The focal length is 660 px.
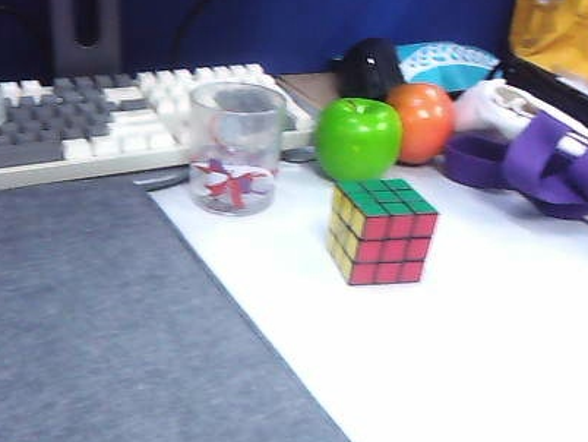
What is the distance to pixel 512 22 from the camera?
91.8 cm

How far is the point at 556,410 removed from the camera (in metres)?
0.381

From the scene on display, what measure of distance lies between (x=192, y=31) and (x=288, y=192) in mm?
239

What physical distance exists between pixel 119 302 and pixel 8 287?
2.69 inches

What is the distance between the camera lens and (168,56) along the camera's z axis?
0.718 metres

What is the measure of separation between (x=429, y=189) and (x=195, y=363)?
351 millimetres

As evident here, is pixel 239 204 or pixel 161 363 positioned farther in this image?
pixel 239 204

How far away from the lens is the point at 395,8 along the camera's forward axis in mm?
850

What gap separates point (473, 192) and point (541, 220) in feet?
0.222

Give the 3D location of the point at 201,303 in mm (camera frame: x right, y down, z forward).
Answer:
(-56, 50, 398)

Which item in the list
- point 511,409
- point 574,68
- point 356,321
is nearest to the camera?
point 511,409

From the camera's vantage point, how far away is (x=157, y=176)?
0.568m

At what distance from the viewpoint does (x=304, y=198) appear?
0.590 metres

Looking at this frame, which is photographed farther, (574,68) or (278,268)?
(574,68)

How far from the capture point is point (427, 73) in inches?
29.73

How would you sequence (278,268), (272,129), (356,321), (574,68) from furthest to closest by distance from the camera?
(574,68) → (272,129) → (278,268) → (356,321)

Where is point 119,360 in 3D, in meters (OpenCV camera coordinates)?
(-0.093, 0.074, 0.344)

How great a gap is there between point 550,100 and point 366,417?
0.443 metres

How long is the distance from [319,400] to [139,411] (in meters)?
0.104

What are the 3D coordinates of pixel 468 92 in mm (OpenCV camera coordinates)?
(167, -122, 659)

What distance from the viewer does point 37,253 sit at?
0.426 m

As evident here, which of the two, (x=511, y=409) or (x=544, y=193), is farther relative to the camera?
(x=544, y=193)

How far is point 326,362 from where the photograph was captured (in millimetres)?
396
